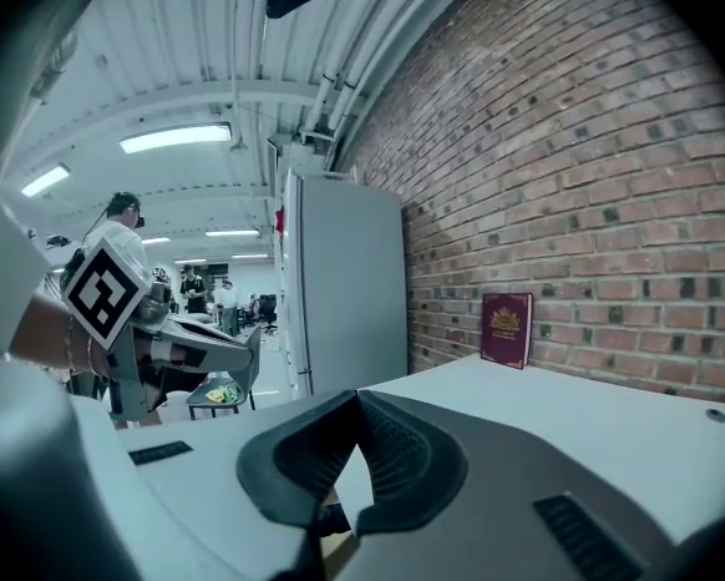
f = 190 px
<question>In this picture, how far from the camera is the surface at x=506, y=190?
Options: 0.98 m | 3.81 m | 1.93 m | 0.50 m</question>
<answer>0.50 m</answer>
<question>Depth of the surface at x=239, y=192 from the viewer?
Options: 2.65 m | 0.77 m | 1.75 m | 1.16 m</question>
<answer>2.65 m</answer>
<question>distance camera the surface at x=441, y=251
Options: 0.79 m | 1.37 m</question>
<answer>0.79 m</answer>
